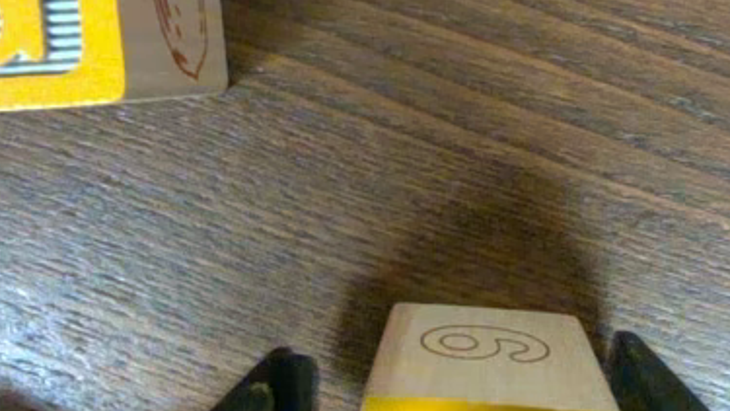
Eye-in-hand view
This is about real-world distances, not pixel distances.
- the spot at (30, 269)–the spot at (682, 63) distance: 113 mm
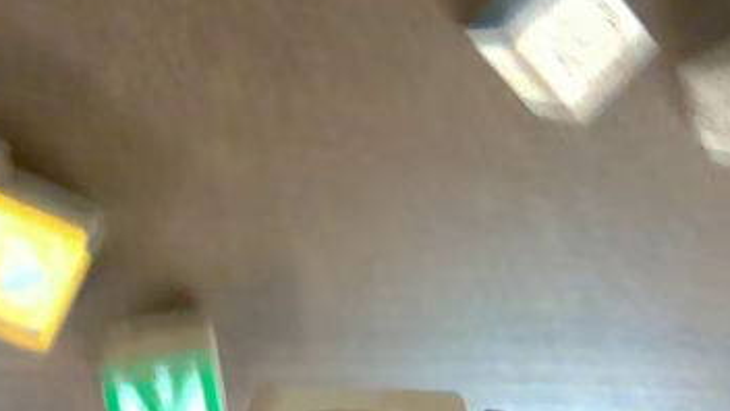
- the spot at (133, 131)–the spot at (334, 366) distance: 98 mm
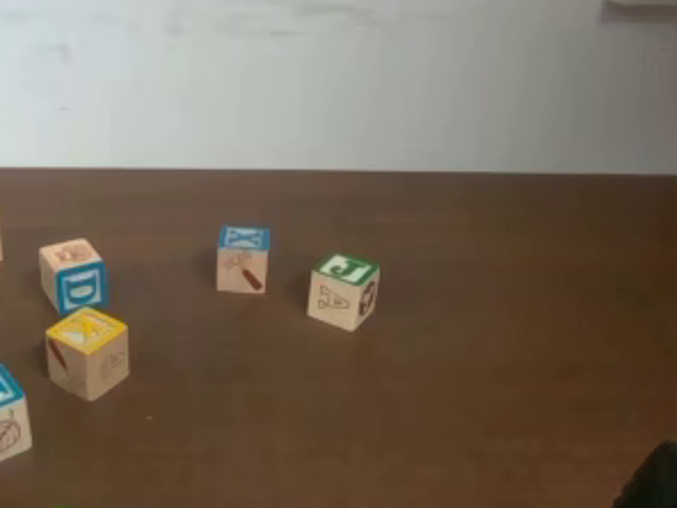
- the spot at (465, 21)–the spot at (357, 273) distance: 265 mm
